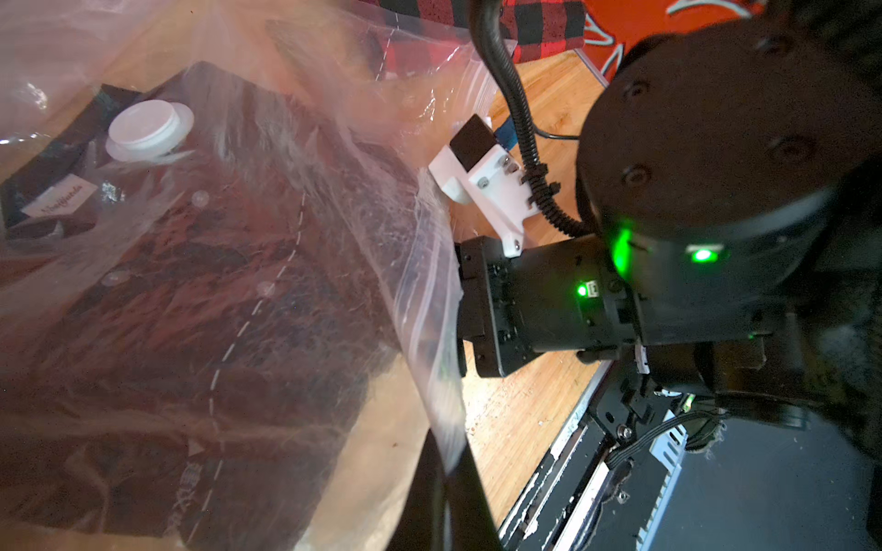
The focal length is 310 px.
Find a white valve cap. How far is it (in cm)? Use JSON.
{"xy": [145, 125], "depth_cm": 21.1}
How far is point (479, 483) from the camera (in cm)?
7.2
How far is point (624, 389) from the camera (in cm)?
31.1
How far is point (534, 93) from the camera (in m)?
0.377
